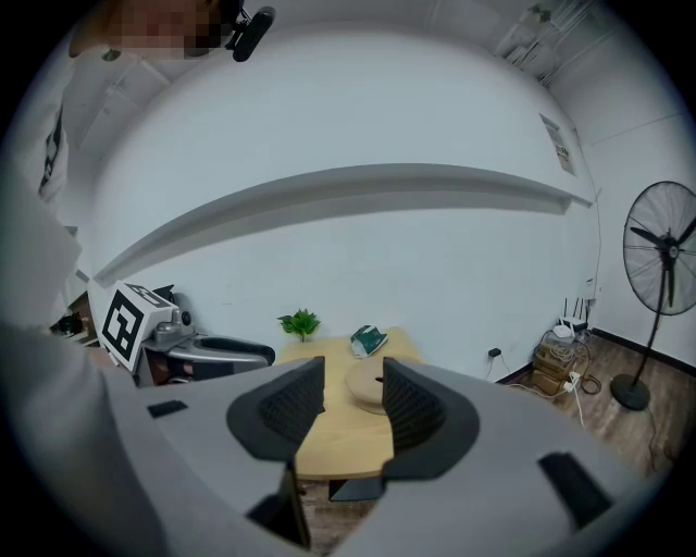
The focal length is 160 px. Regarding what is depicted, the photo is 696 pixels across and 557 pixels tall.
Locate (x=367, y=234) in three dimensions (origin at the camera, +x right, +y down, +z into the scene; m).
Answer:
(0.084, -0.211, 0.774)

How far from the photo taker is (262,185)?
1.959ft

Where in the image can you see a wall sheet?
(557, 143)

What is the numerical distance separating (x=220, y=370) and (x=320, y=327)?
727mm

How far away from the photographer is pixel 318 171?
1.916 ft

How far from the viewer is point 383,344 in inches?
26.23

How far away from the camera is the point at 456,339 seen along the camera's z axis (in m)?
0.84

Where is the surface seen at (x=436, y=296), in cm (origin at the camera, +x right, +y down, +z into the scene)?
(46.3, 9.8, 80.9)

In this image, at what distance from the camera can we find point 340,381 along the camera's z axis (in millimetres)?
500

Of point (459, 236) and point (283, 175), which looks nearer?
point (283, 175)

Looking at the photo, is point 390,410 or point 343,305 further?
point 343,305

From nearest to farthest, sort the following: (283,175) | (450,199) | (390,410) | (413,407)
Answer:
1. (413,407)
2. (390,410)
3. (283,175)
4. (450,199)

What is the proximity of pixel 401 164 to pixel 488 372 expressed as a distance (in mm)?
1437

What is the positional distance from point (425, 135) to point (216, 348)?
0.99 m

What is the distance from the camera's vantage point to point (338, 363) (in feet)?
1.98

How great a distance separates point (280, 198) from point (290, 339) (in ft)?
2.45

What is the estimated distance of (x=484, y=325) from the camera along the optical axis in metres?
0.83

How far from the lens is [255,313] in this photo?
0.82m
